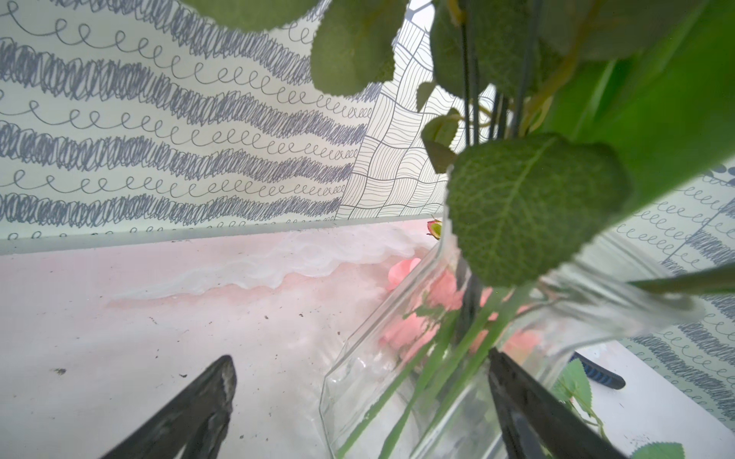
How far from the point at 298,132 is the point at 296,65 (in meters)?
0.067

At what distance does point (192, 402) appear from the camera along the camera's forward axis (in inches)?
2.84

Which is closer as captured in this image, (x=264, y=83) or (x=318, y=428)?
(x=318, y=428)

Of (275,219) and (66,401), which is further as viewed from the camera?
(275,219)

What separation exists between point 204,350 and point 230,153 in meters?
0.183

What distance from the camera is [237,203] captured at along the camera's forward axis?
31.4cm

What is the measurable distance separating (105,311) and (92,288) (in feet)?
0.081

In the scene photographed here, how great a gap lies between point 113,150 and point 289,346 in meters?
0.218

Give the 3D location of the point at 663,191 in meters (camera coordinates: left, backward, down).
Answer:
(-0.078, -0.066, -0.008)

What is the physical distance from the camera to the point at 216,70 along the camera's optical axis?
230 millimetres

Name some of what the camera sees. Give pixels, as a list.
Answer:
- clear glass vase (398, 357)

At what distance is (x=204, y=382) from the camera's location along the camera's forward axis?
0.259 ft

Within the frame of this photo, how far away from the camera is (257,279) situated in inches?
10.14

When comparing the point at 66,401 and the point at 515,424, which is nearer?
the point at 515,424

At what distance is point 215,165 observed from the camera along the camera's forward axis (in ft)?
0.902

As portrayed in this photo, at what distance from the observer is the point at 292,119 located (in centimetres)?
29.4

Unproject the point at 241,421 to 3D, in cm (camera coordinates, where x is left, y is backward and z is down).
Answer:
(7.7, -16.4, 11.8)

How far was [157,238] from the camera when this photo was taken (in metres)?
0.266
